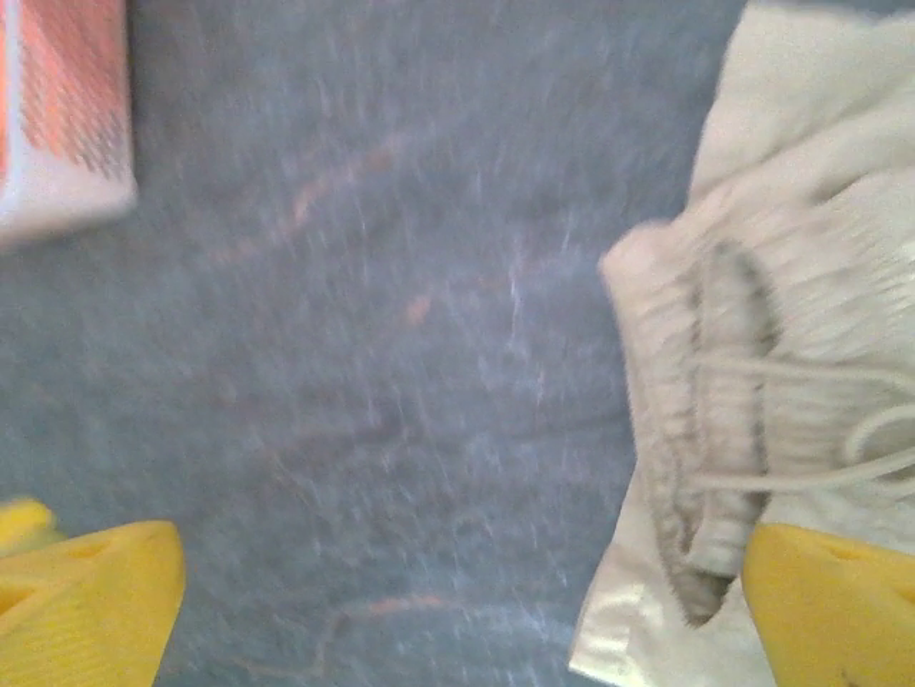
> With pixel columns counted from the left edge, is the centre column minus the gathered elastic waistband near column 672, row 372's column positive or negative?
Negative
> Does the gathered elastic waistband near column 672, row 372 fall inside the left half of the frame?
No
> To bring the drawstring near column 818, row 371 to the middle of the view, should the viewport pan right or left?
Right
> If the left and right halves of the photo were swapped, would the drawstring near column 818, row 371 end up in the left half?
Yes
